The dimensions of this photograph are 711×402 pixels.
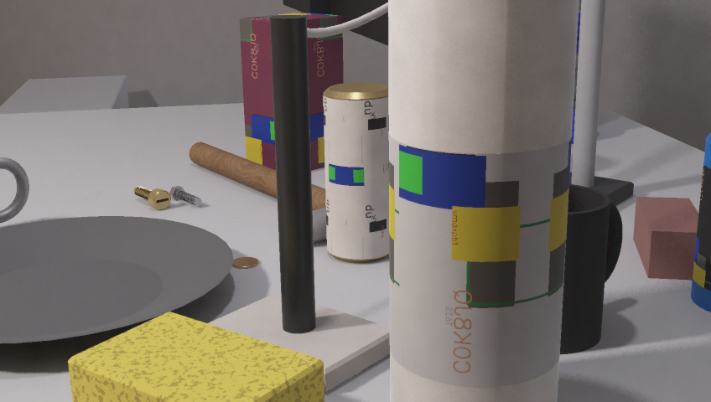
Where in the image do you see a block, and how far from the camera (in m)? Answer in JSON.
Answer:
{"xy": [666, 236], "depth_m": 0.665}

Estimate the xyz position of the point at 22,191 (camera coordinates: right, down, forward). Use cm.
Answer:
(-28.4, -0.8, 78.3)

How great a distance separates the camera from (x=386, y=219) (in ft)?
2.33

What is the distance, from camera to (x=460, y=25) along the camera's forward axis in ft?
1.29

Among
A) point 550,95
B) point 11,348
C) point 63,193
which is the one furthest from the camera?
point 63,193

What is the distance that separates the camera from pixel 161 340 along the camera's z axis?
49.4cm

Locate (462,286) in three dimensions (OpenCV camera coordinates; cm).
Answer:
(5.0, 4.0, 42.6)

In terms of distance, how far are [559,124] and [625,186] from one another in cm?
47.0

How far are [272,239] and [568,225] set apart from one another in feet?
1.01

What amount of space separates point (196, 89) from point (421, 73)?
3.10m

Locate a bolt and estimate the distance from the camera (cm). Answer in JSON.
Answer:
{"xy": [184, 196], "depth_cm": 86.9}

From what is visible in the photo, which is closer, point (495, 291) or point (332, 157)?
point (495, 291)

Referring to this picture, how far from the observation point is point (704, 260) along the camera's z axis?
2.015 feet

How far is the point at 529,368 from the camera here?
443 millimetres

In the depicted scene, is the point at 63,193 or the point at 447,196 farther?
the point at 63,193

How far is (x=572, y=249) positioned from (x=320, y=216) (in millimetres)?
263

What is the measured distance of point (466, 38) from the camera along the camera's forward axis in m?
0.39

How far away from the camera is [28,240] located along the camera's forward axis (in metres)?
0.73

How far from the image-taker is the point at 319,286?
0.67 meters
